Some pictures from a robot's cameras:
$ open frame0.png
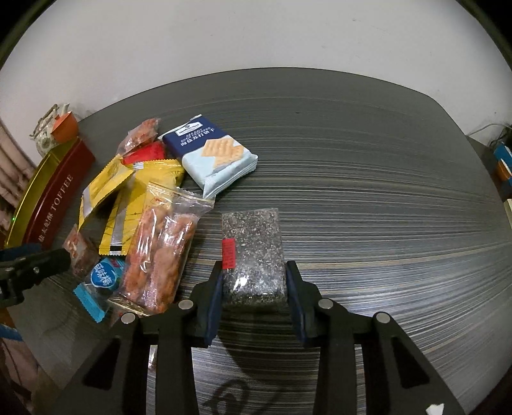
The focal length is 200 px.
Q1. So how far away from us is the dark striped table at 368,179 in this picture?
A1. approx. 15.6 cm

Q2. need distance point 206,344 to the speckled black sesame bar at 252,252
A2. approx. 5.6 cm

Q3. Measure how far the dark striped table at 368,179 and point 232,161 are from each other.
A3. approx. 12.1 cm

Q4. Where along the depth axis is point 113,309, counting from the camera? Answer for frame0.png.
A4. approx. 10.1 cm

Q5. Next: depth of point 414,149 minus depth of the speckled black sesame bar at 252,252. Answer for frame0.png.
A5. approx. 6.6 cm

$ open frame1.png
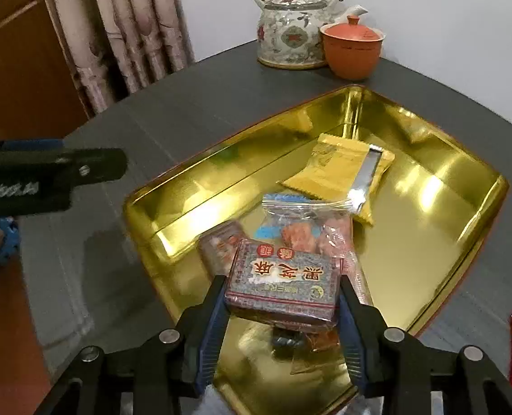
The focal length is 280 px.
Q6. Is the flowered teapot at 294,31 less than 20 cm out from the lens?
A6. no

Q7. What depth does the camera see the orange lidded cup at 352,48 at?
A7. approx. 28.6 cm

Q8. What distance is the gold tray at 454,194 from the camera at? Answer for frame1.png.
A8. approx. 19.7 cm

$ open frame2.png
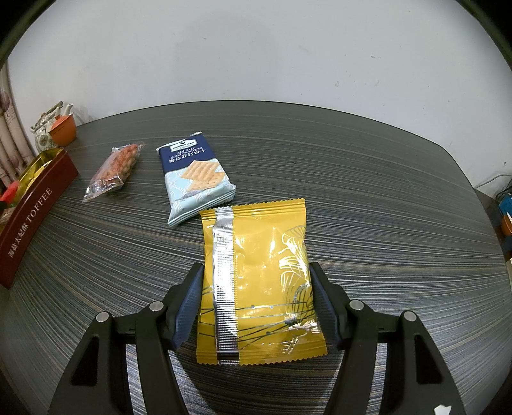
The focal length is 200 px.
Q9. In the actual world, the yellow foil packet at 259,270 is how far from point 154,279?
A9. approx. 7.6 cm

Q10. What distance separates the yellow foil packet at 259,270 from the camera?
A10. approx. 10.6 cm

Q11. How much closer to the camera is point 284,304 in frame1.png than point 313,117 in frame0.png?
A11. 10.7 cm

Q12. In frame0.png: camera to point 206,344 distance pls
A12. approx. 6.4 cm

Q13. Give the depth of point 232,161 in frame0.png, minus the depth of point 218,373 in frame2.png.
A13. 6.8 cm

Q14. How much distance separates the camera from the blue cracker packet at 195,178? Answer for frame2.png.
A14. approx. 16.0 cm

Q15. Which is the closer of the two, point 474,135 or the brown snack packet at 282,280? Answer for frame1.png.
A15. the brown snack packet at 282,280

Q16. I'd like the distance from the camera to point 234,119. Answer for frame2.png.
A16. approx. 27.1 cm

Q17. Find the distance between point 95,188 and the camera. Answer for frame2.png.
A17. approx. 15.4 cm

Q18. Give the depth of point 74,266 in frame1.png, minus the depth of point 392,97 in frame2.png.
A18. -4.9 cm

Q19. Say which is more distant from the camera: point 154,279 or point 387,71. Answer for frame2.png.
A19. point 387,71

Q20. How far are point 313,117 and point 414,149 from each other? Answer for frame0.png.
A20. approx. 13.5 cm

